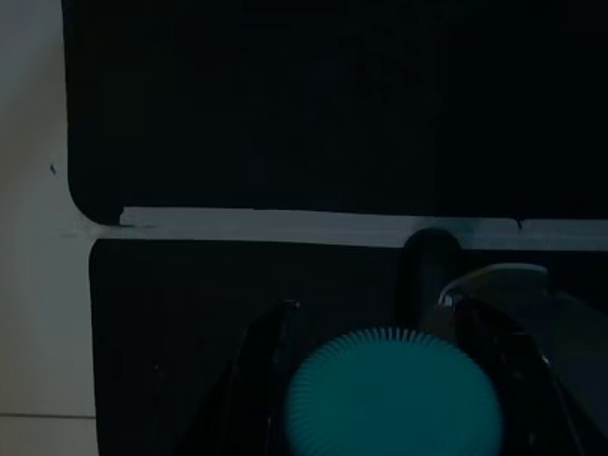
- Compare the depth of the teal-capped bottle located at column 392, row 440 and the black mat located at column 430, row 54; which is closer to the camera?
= teal-capped bottle
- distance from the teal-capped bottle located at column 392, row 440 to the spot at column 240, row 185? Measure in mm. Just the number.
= 555
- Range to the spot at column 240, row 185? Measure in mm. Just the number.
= 615
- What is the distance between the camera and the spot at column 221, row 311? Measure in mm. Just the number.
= 627
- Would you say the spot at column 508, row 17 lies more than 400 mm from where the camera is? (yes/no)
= yes
